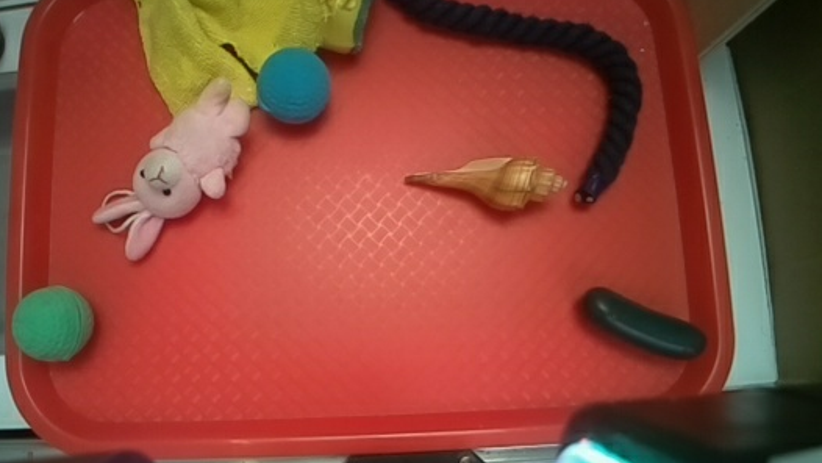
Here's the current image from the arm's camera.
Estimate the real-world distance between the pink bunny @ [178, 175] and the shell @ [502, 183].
Looks like 0.171 m.
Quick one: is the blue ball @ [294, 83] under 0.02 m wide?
no
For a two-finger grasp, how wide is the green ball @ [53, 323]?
It measures about 0.040 m.
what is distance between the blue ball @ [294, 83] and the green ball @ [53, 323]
roughly 0.174 m
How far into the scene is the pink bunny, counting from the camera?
About 0.267 m from the camera.
